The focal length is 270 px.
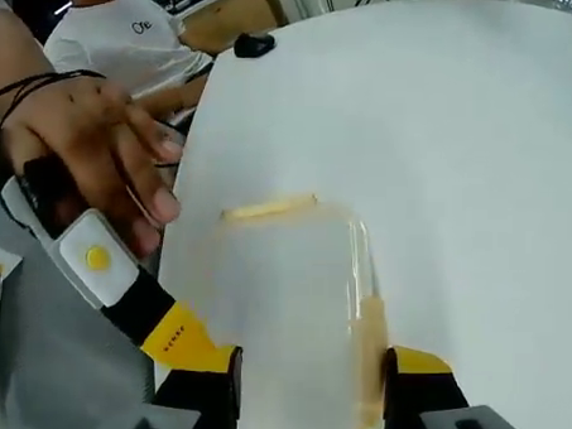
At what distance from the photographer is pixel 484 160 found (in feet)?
0.619

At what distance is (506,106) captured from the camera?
0.199 metres

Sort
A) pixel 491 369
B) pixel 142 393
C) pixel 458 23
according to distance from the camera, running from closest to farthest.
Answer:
pixel 491 369, pixel 142 393, pixel 458 23

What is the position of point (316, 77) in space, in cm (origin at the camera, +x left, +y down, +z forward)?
(-3.8, -18.7, 32.6)

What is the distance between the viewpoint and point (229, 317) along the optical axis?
0.717ft

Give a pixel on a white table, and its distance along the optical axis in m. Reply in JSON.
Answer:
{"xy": [509, 173], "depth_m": 0.173}

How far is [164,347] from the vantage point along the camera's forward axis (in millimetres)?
93

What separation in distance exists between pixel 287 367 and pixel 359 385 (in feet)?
0.186

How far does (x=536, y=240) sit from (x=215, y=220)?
0.304 m

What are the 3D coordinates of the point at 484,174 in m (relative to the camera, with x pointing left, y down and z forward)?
(-0.172, -0.036, 0.184)

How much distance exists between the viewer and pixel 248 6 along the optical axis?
1.300 metres

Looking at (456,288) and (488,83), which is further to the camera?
(488,83)

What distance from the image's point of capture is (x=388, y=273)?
18.5 cm

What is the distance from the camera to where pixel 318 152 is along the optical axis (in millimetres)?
262

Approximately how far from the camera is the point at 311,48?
0.373 metres

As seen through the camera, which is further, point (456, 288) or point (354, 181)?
point (354, 181)

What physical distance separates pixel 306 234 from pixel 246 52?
391 mm

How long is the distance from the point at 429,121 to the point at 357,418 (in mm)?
272
